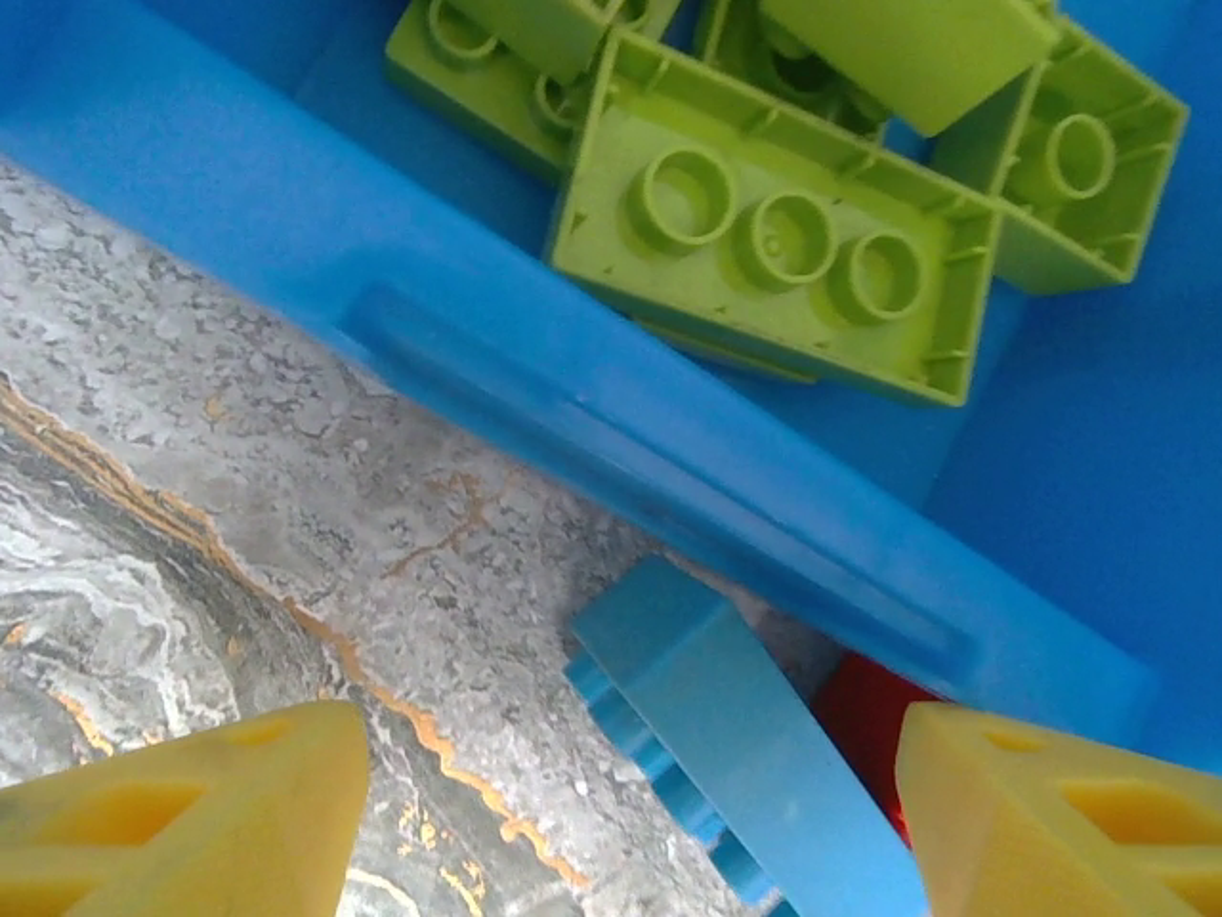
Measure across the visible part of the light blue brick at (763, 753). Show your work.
Physical span: about 2.4 cm
Edge pixels: (680, 822), (811, 714)
Span in pixels = sqrt((811 - 680)^2 + (822 - 714)^2) = 170 px
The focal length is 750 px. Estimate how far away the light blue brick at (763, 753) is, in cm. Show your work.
Distance from the camera = focal length * physical span / span in pixels = 750 * 2.4 / 170 = 10.6 cm
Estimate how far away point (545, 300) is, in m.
0.065
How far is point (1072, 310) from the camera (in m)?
0.134
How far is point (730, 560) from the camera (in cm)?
8.5
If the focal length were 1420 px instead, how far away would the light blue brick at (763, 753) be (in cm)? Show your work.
Distance from the camera = focal length * physical span / span in pixels = 1420 * 2.4 / 170 = 20.0 cm
